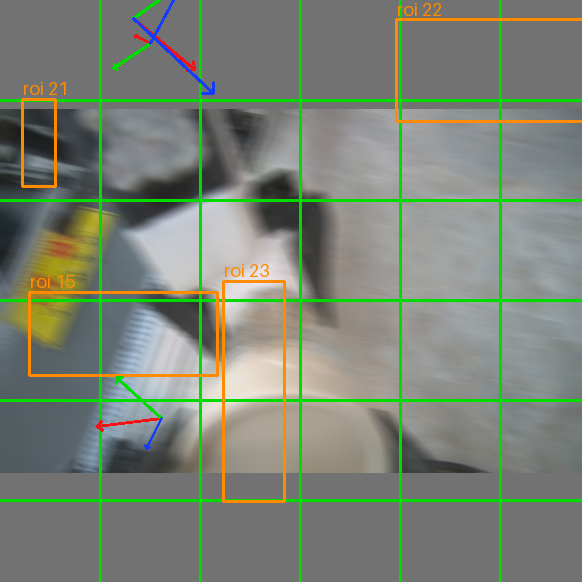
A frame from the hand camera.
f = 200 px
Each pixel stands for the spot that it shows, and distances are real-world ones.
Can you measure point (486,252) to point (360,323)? 194 millimetres
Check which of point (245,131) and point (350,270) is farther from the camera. Point (245,131)
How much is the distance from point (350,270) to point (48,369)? 618 millimetres
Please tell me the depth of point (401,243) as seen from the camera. 310 millimetres
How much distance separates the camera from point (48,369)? 416 millimetres
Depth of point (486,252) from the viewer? 283 millimetres
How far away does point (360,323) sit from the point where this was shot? 301 millimetres
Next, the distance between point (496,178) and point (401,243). 157 millimetres
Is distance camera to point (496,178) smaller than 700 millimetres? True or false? True
